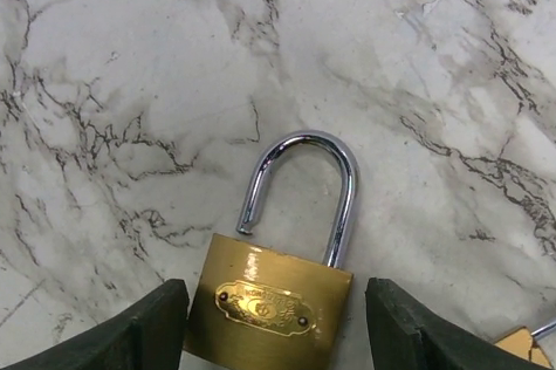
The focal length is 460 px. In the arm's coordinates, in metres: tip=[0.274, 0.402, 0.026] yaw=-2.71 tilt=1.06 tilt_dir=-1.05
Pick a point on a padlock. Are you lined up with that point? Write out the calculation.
Padlock: at (266, 313)
Where the gripper would land if lowered straight down: (277, 287)
Gap right in the image ≈ -0.002 m
Gap up in the image ≈ -0.009 m
Image right, in the arm's axes = (cos(yaw), sin(yaw)) = (cos(-2.71), sin(-2.71)) = (-0.908, -0.418)
Image up, in the arm's axes = (-sin(yaw), cos(yaw)) = (0.418, -0.908)
Move = gap right × image right + gap up × image up = -0.002 × (-0.908, -0.418) + (-0.009) × (0.418, -0.908) = (-0.002, 0.009) m
New position = tip + move = (0.274, 0.402) + (-0.002, 0.009) = (0.272, 0.411) m
Distance to move = √((-0.002)² + 0.009²) = 0.009 m
Lined up (within 0.02 m)? 0.009 < 0.02, so yes
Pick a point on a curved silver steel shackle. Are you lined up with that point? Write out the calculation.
Curved silver steel shackle: at (321, 139)
Where the gripper would land if lowered straight down: (277, 287)
Gap right in the image ≈ 0.014 m
Gap up in the image ≈ 0.051 m
Image right, in the arm's axes = (cos(yaw), sin(yaw)) = (cos(-2.71), sin(-2.71)) = (-0.908, -0.418)
Image up, in the arm's axes = (-sin(yaw), cos(yaw)) = (0.418, -0.908)
Move = gap right × image right + gap up × image up = 0.014 × (-0.908, -0.418) + 0.051 × (0.418, -0.908) = (0.009, -0.052) m
New position = tip + move = (0.274, 0.402) + (0.009, -0.052) = (0.283, 0.350) m
Distance to move = √(0.009² + (-0.052)²) = 0.053 m
Lined up (within 0.02 m)? 0.053 ≥ 0.02, so no
